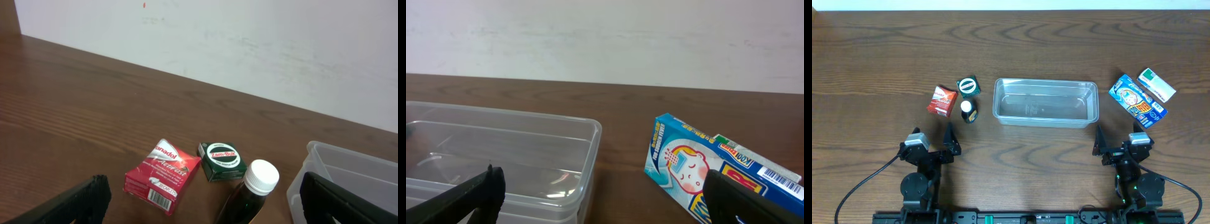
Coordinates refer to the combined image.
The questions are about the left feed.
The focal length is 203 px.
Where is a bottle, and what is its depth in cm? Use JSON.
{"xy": [258, 187], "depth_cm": 19.0}
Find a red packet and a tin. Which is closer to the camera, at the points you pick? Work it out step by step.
Red packet: at (163, 176), depth: about 25.9 cm
Tin: at (221, 161), depth: about 32.5 cm
Depths: 25.9 < 32.5
Closer: red packet
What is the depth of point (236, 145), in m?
0.412
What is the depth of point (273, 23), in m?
0.538
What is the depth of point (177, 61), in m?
0.617
